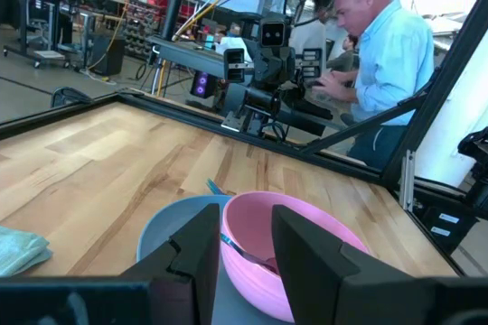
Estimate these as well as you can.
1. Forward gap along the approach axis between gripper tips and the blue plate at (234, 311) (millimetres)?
122 millimetres
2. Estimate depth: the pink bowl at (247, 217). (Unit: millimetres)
336 millimetres
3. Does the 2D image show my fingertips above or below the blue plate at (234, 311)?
above
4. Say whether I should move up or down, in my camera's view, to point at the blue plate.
down
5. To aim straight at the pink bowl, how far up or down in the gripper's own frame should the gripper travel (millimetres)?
115 millimetres down
